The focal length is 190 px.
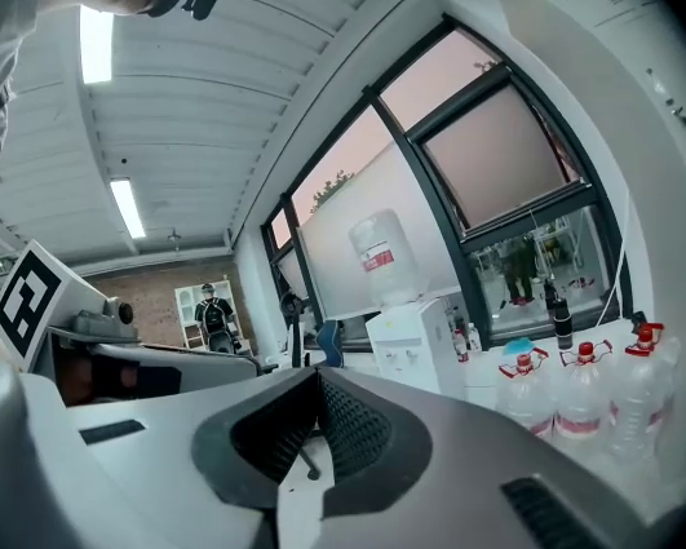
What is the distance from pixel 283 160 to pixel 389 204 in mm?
1349

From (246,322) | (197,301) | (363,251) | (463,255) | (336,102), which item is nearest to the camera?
(363,251)

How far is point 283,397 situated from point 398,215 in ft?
5.187

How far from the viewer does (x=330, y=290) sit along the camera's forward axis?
2.260 meters

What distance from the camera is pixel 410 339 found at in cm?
79.8

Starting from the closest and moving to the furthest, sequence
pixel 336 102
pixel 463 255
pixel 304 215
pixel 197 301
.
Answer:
1. pixel 463 255
2. pixel 336 102
3. pixel 304 215
4. pixel 197 301

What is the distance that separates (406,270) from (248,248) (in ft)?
9.633

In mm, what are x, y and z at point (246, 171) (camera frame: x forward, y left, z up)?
(2194, 1242, 1370)

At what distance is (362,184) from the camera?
1.672 meters

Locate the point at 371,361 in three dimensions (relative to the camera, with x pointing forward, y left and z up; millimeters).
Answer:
(1607, -254, -744)

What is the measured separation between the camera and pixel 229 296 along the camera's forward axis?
3.318m

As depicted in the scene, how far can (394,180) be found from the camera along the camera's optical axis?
1.447 m

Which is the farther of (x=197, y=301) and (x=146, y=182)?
(x=197, y=301)

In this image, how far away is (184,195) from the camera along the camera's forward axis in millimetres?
2028

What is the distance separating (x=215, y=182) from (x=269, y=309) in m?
2.027

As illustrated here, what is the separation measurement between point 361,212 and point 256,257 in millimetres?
2067

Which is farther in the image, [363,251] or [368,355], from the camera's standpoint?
[368,355]

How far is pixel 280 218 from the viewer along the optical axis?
112.85 inches

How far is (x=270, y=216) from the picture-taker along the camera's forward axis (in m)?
2.978

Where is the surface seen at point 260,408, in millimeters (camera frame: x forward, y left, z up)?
(58, 29, -49)

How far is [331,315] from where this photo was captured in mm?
2329

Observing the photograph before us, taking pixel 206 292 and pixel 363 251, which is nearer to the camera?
pixel 363 251

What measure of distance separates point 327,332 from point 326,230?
109.0cm
